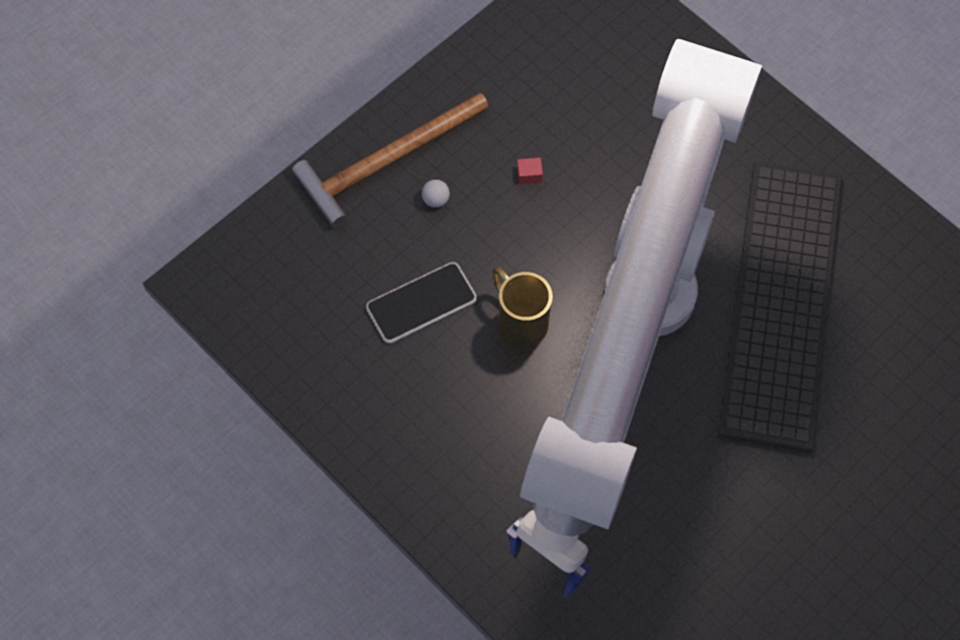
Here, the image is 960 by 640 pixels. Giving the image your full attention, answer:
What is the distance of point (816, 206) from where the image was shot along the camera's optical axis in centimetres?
236.0

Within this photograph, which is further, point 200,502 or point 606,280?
point 200,502

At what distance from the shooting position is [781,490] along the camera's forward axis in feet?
7.210

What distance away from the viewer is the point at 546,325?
7.403 feet

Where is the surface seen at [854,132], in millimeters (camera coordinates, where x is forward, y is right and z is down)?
(3139, 724, -362)

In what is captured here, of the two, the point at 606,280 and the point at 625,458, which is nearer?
the point at 625,458

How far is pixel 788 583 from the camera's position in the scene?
214.4 centimetres

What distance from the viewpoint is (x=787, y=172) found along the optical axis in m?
2.383

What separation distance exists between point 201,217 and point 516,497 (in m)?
1.122

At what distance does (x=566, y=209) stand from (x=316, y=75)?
0.979 metres

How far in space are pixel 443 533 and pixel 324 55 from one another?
1338 millimetres

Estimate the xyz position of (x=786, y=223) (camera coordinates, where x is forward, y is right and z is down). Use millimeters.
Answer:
(2348, 443, -139)

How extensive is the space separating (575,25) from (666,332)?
0.536 meters

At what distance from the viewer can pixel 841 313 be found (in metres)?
2.308

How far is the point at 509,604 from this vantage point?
213.1 centimetres

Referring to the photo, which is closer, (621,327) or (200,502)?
(621,327)

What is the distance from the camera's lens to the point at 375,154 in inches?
93.82

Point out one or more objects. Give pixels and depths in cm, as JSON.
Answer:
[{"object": "ball", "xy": [435, 193], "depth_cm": 234.2}, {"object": "phone", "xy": [421, 302], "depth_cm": 230.2}]
